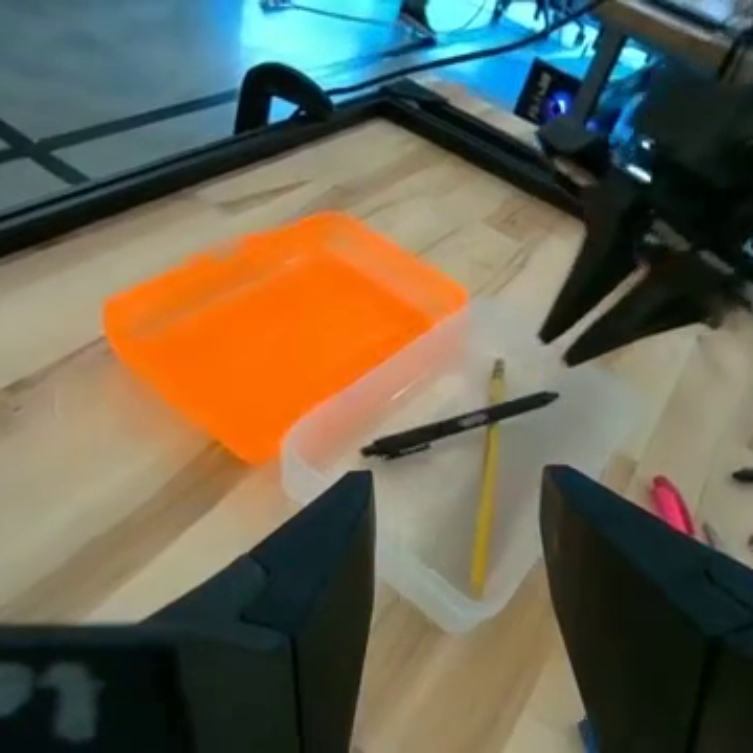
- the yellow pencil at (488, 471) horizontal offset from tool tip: Right by 3.8 centimetres.
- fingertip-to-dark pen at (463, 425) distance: 30.6 centimetres.
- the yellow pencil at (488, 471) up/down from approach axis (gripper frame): Down by 12.8 centimetres.
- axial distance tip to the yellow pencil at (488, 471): 26.0 centimetres.
